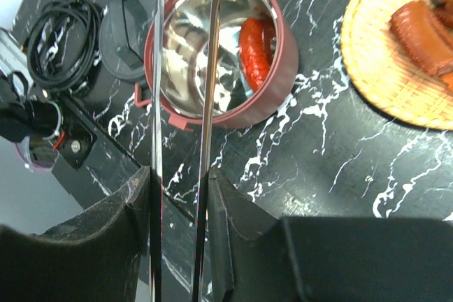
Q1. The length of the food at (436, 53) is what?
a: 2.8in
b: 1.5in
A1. a

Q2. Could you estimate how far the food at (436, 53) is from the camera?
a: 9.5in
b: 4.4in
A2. a

